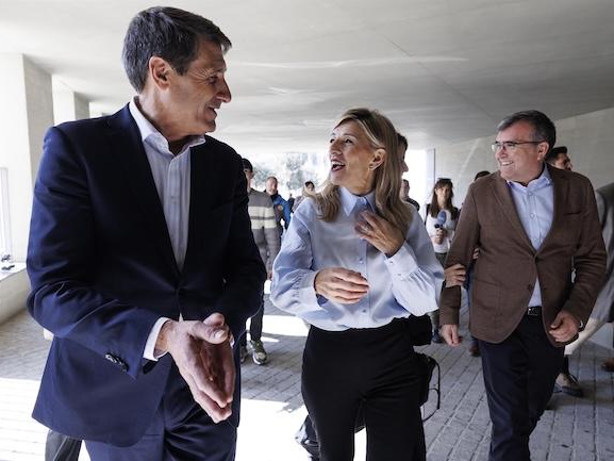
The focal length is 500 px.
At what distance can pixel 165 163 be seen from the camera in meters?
1.64

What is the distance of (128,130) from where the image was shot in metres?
1.55

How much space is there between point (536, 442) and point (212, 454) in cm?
321

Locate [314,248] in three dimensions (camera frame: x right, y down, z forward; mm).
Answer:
(35, 86, 2353)

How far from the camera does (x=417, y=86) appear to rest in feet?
33.6

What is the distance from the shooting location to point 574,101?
11810mm

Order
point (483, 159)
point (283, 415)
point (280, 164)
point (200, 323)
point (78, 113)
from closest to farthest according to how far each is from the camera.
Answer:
point (200, 323)
point (283, 415)
point (78, 113)
point (483, 159)
point (280, 164)

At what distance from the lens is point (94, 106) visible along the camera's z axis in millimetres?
13295

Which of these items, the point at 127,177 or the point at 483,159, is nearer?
the point at 127,177

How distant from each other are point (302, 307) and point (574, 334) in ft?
5.42

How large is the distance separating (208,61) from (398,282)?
1.21 m

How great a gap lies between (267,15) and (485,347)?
4853mm

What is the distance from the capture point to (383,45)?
7.29 metres

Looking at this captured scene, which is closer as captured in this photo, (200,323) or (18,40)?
(200,323)

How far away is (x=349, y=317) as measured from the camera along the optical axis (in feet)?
7.33

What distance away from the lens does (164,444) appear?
163 cm

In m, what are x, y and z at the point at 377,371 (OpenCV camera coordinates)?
(0.31, 0.63, 2.23)

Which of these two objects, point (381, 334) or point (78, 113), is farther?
point (78, 113)

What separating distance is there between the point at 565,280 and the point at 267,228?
3.99 m

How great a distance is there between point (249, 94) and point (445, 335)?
920 centimetres

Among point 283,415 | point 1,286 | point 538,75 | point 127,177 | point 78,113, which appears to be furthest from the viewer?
point 78,113

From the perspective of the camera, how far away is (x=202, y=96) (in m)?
1.61

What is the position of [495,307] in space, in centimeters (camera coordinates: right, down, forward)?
(110, 45, 293)
